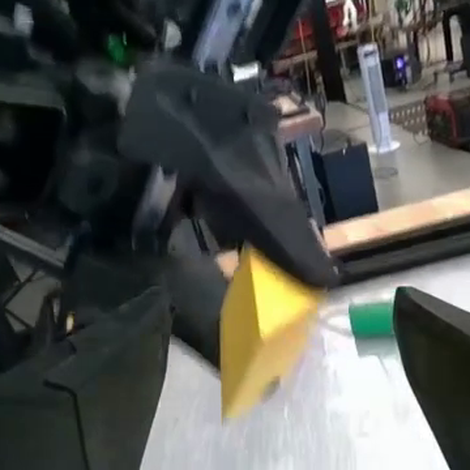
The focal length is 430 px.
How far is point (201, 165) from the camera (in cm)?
13.2
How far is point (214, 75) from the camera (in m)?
0.133
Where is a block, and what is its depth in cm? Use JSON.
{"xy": [264, 325], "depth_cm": 10.8}
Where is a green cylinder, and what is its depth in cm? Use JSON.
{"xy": [375, 317], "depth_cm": 41.0}
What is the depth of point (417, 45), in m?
4.316
